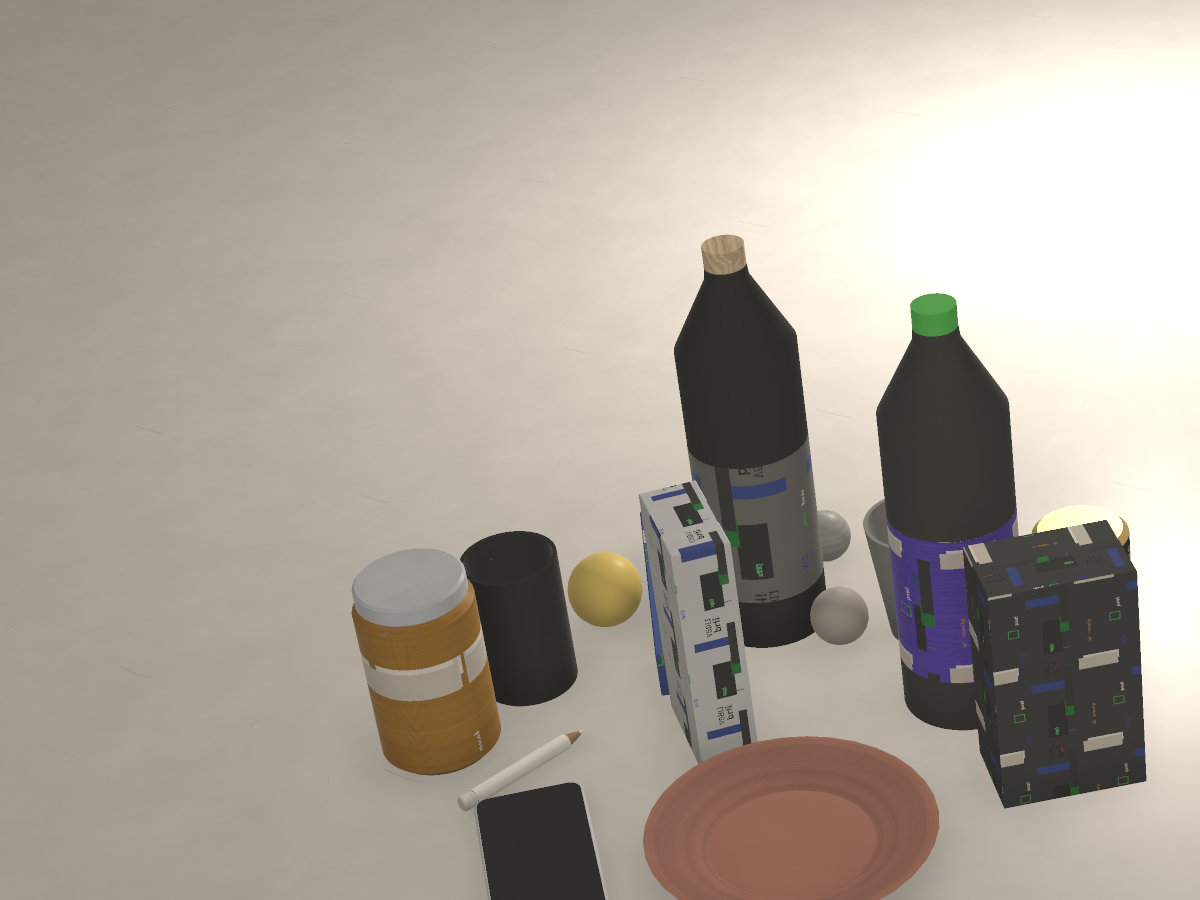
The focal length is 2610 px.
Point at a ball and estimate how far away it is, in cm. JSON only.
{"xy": [605, 589], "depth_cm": 194.9}
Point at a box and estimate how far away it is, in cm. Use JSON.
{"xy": [698, 619], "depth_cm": 174.6}
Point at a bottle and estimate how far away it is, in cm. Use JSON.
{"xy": [752, 444], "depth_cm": 184.5}
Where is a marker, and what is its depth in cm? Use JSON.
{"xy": [517, 770], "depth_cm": 182.8}
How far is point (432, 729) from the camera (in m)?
1.826
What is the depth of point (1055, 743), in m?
1.711
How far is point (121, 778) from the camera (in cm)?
190.3
